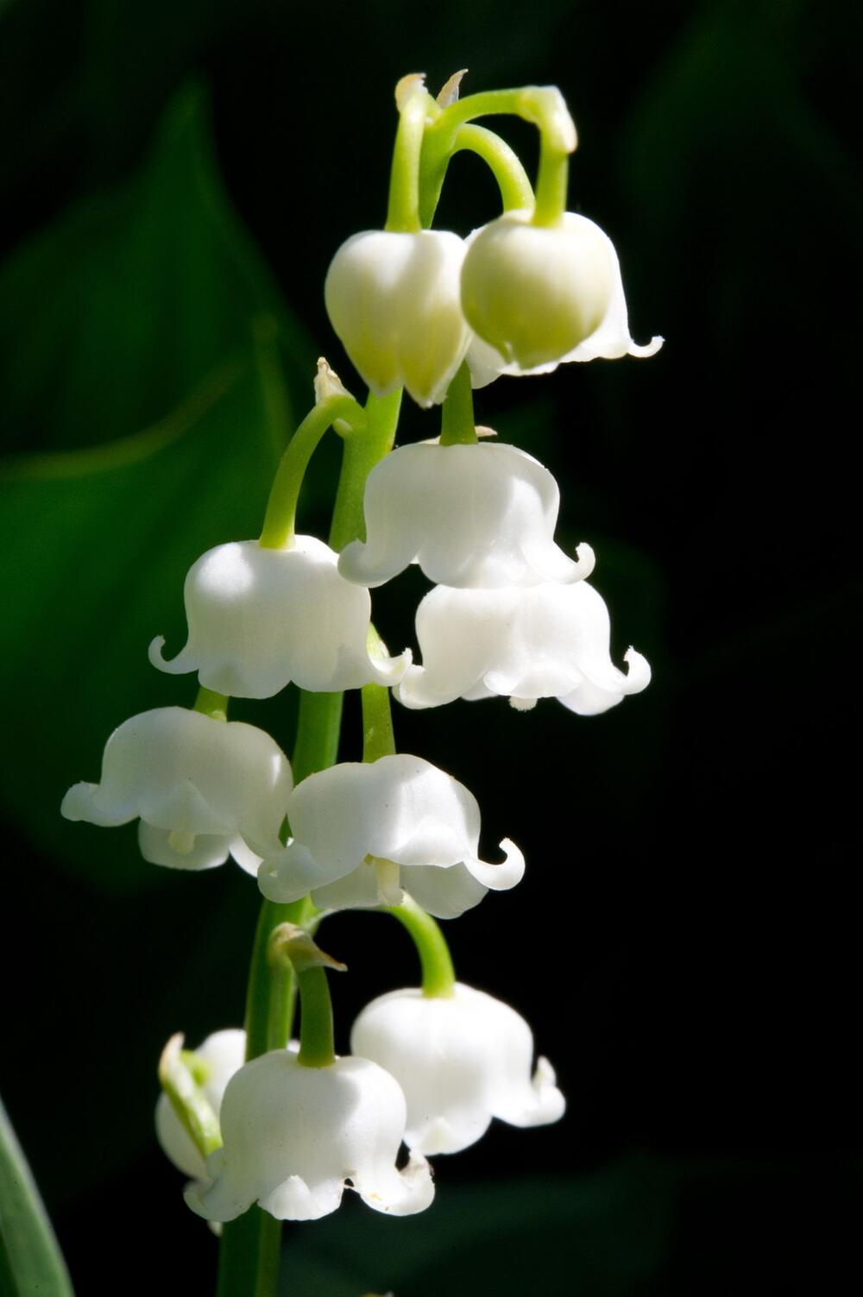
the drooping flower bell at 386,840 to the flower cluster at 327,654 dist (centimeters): 0.7
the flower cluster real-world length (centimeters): 4.2
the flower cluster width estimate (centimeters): 1.8
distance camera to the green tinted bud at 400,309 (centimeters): 8.3
